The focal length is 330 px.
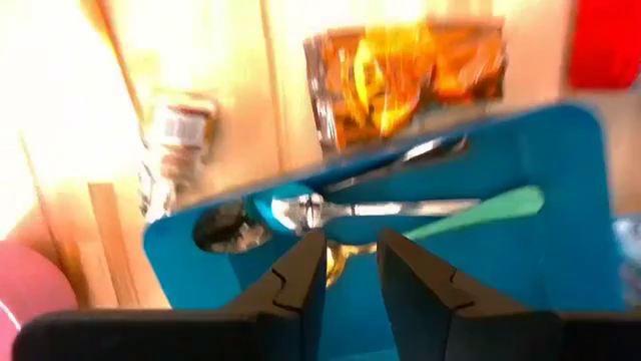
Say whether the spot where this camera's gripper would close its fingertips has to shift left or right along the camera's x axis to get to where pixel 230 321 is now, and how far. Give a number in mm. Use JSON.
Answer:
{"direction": "left", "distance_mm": 20}

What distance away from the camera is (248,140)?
0.784 ft

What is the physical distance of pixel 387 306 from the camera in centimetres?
9.5

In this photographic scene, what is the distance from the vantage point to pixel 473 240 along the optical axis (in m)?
0.24

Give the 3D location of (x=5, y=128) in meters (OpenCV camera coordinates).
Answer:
(-0.255, -0.044, 0.258)

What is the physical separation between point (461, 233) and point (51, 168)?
329 mm

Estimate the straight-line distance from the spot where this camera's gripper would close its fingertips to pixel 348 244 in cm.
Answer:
14.3

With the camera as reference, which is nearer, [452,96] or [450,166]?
[452,96]

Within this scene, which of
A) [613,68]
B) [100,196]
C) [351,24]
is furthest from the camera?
[100,196]

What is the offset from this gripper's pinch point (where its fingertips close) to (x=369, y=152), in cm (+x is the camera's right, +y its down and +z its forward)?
(2.0, -3.9, 10.3)

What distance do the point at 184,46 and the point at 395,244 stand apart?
0.694 ft

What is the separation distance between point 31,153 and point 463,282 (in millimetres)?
333

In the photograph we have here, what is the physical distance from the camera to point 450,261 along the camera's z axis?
9.64 inches

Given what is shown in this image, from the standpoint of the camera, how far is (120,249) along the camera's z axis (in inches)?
10.87

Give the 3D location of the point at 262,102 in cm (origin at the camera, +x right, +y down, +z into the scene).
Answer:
(-4.3, -5.7, 23.0)

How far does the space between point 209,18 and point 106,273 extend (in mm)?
232

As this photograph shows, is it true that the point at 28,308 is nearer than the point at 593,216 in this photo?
No

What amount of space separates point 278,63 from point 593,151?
0.19 meters

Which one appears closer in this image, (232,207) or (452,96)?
(452,96)

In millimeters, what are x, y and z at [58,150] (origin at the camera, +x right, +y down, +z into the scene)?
(-213, -26, 258)

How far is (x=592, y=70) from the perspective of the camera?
0.595ft

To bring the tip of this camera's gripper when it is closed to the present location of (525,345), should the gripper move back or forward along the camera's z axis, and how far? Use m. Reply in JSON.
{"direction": "back", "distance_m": 0.069}

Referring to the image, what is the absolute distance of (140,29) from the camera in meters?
0.23

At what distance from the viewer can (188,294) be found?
0.21 metres

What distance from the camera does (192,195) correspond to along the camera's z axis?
0.838 ft

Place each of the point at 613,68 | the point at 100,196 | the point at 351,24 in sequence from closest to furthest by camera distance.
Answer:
1. the point at 613,68
2. the point at 351,24
3. the point at 100,196

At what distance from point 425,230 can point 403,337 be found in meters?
0.17
